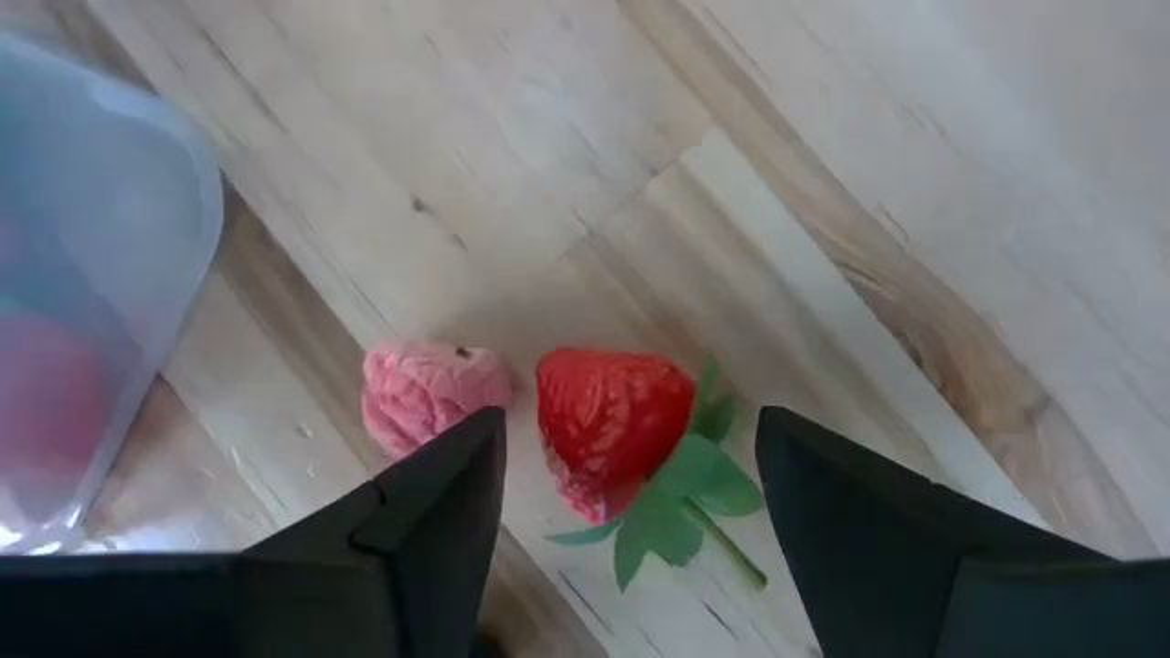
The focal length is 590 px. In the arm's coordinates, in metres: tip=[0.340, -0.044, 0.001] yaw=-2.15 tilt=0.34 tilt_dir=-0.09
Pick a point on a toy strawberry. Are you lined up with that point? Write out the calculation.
Toy strawberry: pixel (613, 424)
Where the gripper would land: (644, 438)
Gap right in the image ≈ -0.004 m
Gap up in the image ≈ 0.006 m
Image right, in the arm's axes = (cos(yaw), sin(yaw)) = (cos(-2.15), sin(-2.15)) = (-0.547, -0.837)
Image up, in the arm's axes = (-sin(yaw), cos(yaw)) = (0.837, -0.547)
Move = gap right × image right + gap up × image up = -0.004 × (-0.547, -0.837) + 0.006 × (0.837, -0.547) = (0.007, 0.000) m
New position = tip + move = (0.340, -0.044) + (0.007, 0.000) = (0.347, -0.044) m
Length of the move = √(0.007² + 0.000²) = 0.007 m
Lined up (within 0.02 m)? 0.007 < 0.02, so yes
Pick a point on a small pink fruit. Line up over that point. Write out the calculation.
Small pink fruit: pixel (436, 395)
Where the gripper would land: (644, 438)
Gap right in the image ≈ -0.037 m
Gap up in the image ≈ 0.008 m
Image right, in the arm's axes = (cos(yaw), sin(yaw)) = (cos(-2.15), sin(-2.15)) = (-0.547, -0.837)
Image up, in the arm's axes = (-sin(yaw), cos(yaw)) = (0.837, -0.547)
Move = gap right × image right + gap up × image up = -0.037 × (-0.547, -0.837) + 0.008 × (0.837, -0.547) = (0.027, 0.027) m
New position = tip + move = (0.340, -0.044) + (0.027, 0.027) = (0.367, -0.017) m
Length of the move = √(0.027² + 0.027²) = 0.038 m
Lined up to begin with (within 0.02 m)? 0.038 ≥ 0.02, so no
